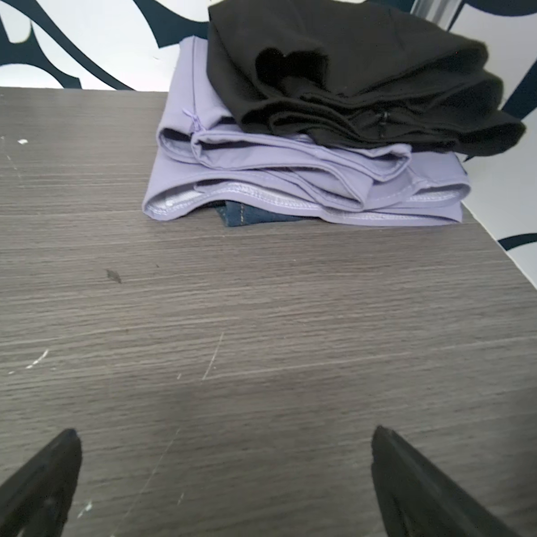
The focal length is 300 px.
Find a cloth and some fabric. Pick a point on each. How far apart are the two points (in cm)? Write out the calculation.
Cloth: pixel (354, 75), depth ≈ 21.1 cm
Fabric: pixel (279, 174), depth ≈ 20.6 cm
Difference in the image plane ≈ 8.5 cm
Depth difference = 21.1 - 20.6 = 0.5 cm
Straight-line distance = √(difference in the image plane² + depth difference²) = √(8.5² + 0.5²) = 8.5 cm
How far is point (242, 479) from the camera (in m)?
0.134
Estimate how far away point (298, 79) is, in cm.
20.1
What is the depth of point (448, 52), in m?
0.191
